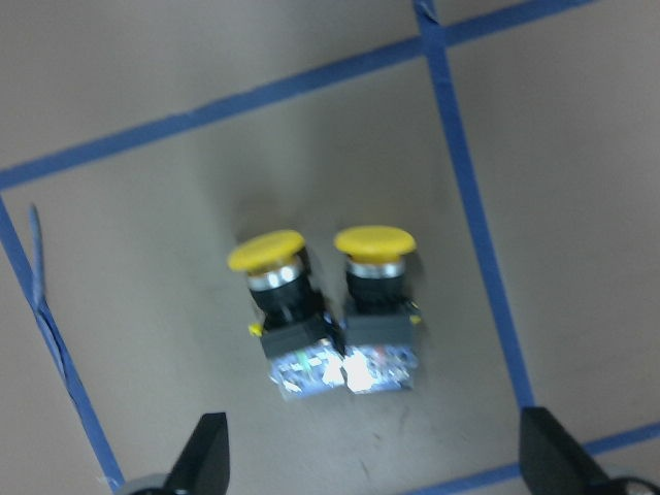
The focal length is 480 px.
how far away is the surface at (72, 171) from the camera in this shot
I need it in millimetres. I'd estimate 248 millimetres.
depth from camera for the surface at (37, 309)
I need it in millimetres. I'd say 261 millimetres.
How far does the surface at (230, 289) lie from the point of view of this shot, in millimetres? Looks like 261 millimetres.
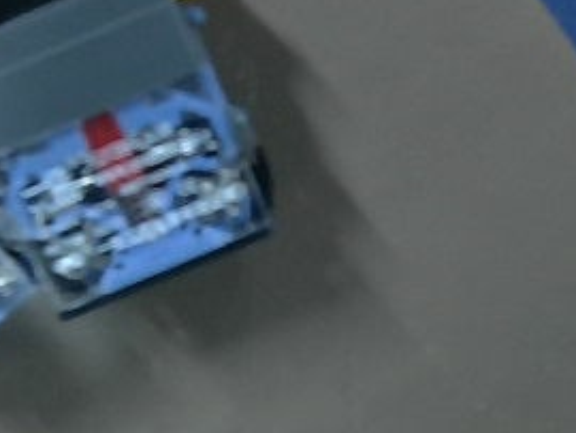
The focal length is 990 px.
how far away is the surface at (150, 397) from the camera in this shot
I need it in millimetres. I'd estimate 170 millimetres.
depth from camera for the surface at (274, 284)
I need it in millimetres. I'd say 167 millimetres.
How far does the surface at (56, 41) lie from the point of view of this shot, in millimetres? Looks like 135 millimetres.
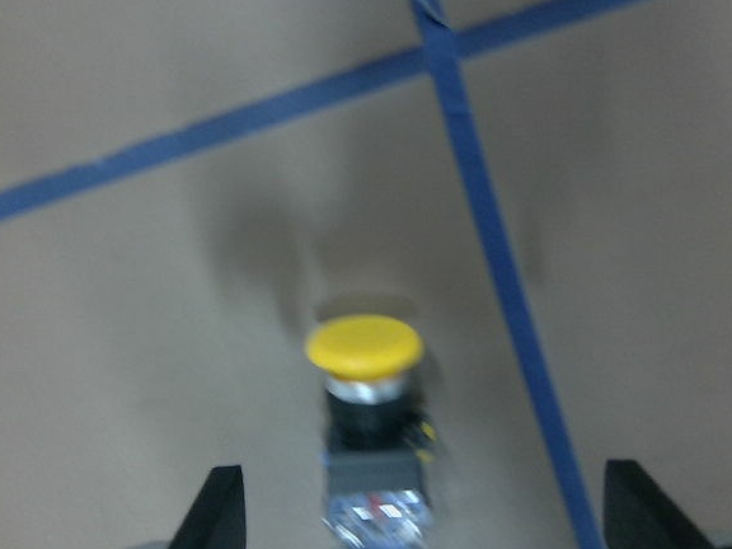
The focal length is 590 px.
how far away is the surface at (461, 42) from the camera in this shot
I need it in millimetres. I'd estimate 200 millimetres.
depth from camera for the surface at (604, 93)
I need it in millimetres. I'd say 203 millimetres.
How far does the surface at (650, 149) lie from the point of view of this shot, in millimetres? Looks like 207 millimetres.
